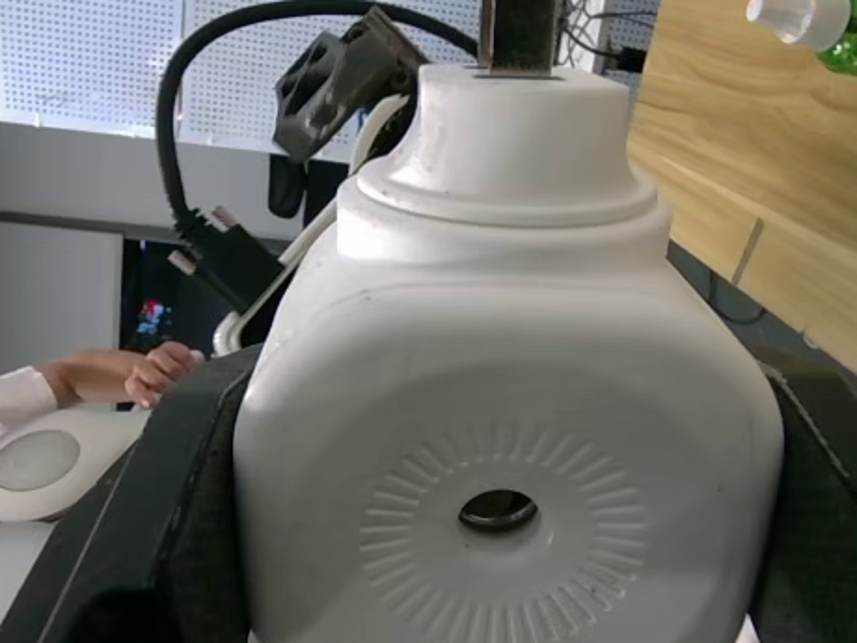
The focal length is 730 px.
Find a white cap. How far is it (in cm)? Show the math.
Location: (811, 17)
Edges: (747, 15), (847, 21)
Span in the image = √((847 − 747)² + (21 − 15)²) = 100 px
Actual span ≈ 4.6 cm
Depth = focal length × actual span ÷ span in the image = 730 × 4.6 ÷ 100 = 33.6 cm
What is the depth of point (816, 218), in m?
0.408
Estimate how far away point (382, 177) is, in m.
0.077
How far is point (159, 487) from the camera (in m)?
0.065
